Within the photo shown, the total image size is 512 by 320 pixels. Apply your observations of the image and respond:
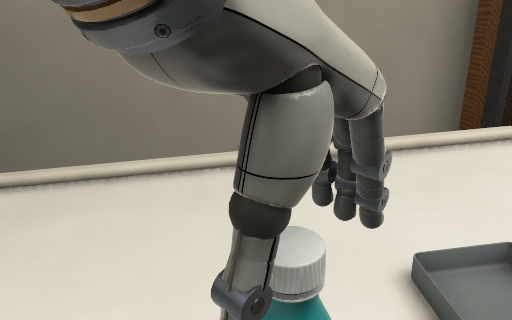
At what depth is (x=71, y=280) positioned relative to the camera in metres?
0.52

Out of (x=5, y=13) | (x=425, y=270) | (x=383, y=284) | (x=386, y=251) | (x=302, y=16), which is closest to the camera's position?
(x=302, y=16)

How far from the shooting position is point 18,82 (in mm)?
1621

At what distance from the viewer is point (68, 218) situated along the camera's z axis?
2.173ft

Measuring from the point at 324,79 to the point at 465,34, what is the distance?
75.35 inches

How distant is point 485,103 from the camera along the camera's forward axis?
1.62 m

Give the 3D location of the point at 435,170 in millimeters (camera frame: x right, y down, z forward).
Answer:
(329, 19, 753)

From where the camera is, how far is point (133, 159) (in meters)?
1.81

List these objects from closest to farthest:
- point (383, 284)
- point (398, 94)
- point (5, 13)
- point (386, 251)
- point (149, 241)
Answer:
point (383, 284)
point (386, 251)
point (149, 241)
point (5, 13)
point (398, 94)

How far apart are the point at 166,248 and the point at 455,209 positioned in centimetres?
43.7

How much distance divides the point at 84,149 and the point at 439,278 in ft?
5.26

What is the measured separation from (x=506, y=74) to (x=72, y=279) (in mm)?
1579

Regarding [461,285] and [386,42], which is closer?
[461,285]

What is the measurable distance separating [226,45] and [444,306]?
1.340 ft

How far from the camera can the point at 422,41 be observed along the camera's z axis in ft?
5.75

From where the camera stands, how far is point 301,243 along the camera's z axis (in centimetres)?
19.9

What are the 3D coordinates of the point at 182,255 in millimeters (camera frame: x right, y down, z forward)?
(-100, 130, 558)

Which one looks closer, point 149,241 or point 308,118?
point 308,118

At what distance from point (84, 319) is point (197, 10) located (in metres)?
0.46

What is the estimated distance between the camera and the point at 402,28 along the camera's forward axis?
1.72 meters

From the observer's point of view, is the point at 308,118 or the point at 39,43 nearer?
the point at 308,118

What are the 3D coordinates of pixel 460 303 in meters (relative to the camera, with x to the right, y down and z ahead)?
(0.224, 0.157, 0.451)

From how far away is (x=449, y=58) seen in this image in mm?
1798
